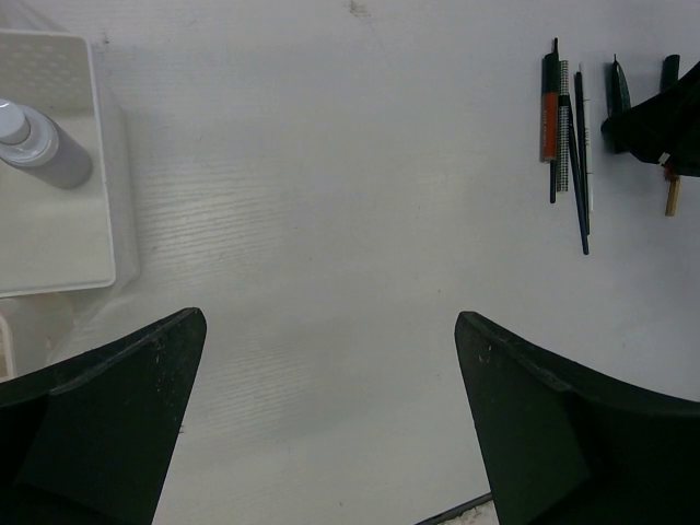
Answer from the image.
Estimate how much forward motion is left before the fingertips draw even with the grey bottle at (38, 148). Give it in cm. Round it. 9
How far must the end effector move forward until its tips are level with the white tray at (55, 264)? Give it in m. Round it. 0.09
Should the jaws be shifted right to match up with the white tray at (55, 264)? no
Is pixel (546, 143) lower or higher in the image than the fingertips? higher
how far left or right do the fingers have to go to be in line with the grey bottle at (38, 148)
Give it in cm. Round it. left by 14
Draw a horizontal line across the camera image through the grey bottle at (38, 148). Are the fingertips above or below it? below
